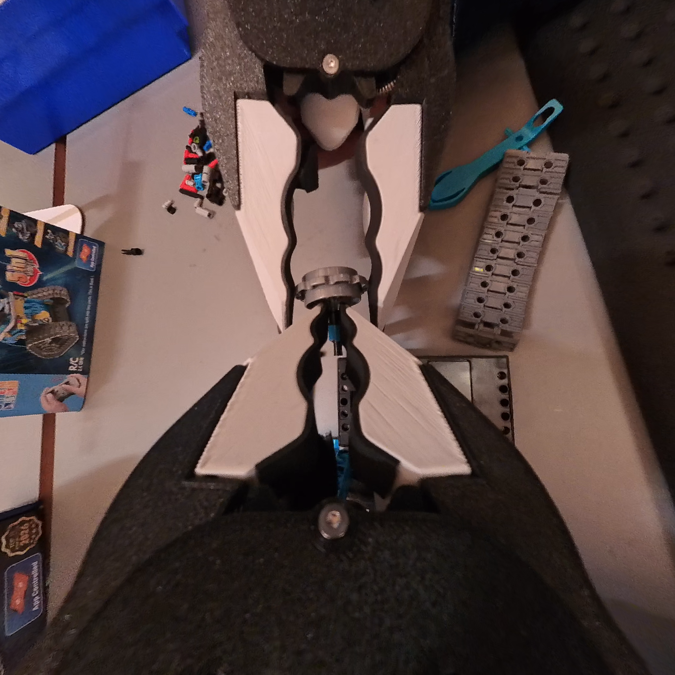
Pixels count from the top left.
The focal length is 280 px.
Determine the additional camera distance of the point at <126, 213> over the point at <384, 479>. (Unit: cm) 24.5 cm
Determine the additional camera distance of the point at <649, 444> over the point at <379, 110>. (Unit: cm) 3.7 cm
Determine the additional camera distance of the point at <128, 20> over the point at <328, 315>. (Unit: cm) 13.5 cm
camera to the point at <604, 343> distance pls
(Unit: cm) 18.0 cm
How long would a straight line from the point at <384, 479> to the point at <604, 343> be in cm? 19.5 cm
